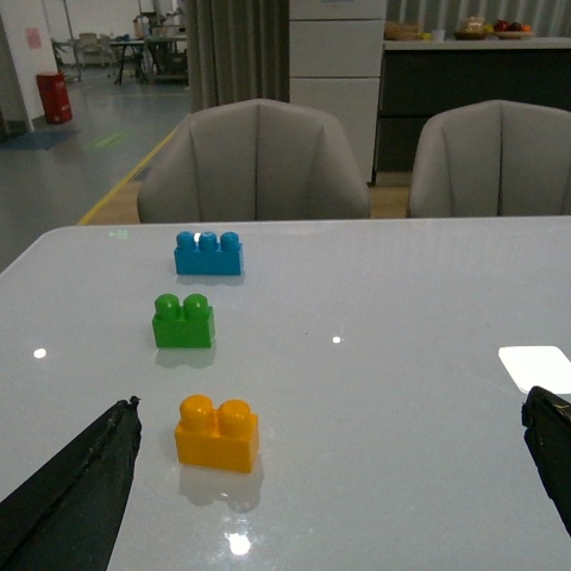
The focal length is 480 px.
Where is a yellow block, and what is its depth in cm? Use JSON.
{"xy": [218, 434], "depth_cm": 38.1}
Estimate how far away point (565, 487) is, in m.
0.09
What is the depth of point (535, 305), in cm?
62.1
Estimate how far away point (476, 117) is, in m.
1.02
